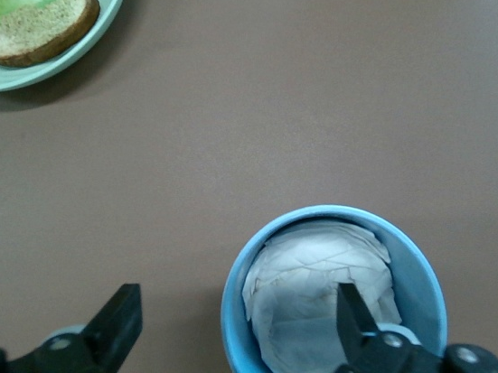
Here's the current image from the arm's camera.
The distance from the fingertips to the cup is 8.7 cm.
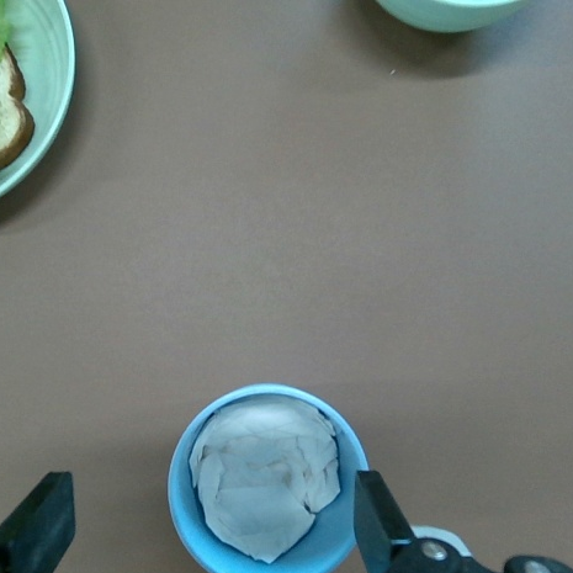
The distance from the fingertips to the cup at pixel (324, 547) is 6.9 cm.
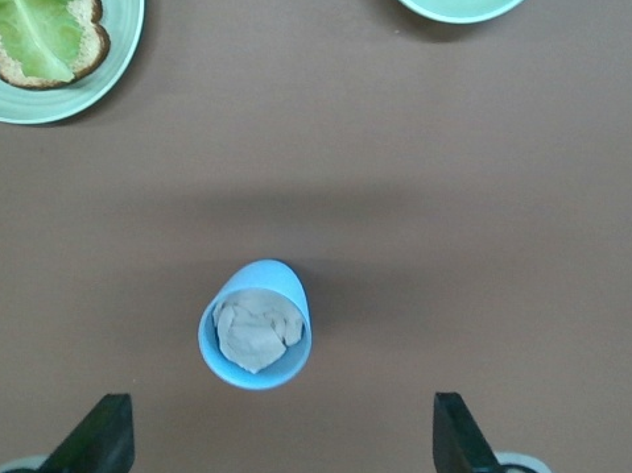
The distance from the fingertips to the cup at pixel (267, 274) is 22.6 cm.
